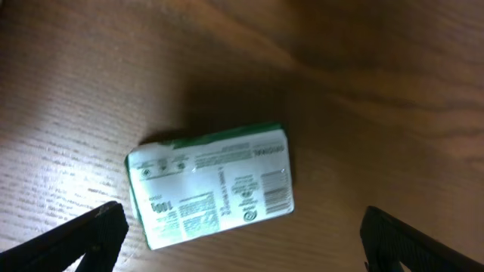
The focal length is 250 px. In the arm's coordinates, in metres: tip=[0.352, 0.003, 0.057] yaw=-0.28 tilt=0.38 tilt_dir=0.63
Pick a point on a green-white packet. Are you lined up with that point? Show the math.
Green-white packet: pixel (210, 185)
Where the gripper would land: (221, 188)
Offset right in the picture ≈ -0.007 m
Offset up in the picture ≈ 0.002 m
Picture right, in the arm's axes = (cos(yaw), sin(yaw)) = (cos(-0.28), sin(-0.28)) = (0.961, -0.276)
Picture up, in the arm's axes = (-sin(yaw), cos(yaw)) = (0.276, 0.961)
Move = offset right * picture right + offset up * picture up = -0.007 * (0.961, -0.276) + 0.002 * (0.276, 0.961) = (-0.006, 0.004) m
New position = tip + move = (0.352, 0.003) + (-0.006, 0.004) = (0.346, 0.007) m
Length of the move = sqrt((-0.006)^2 + 0.004^2) = 0.007 m
Lined up (within 0.02 m)? 0.007 < 0.02, so yes
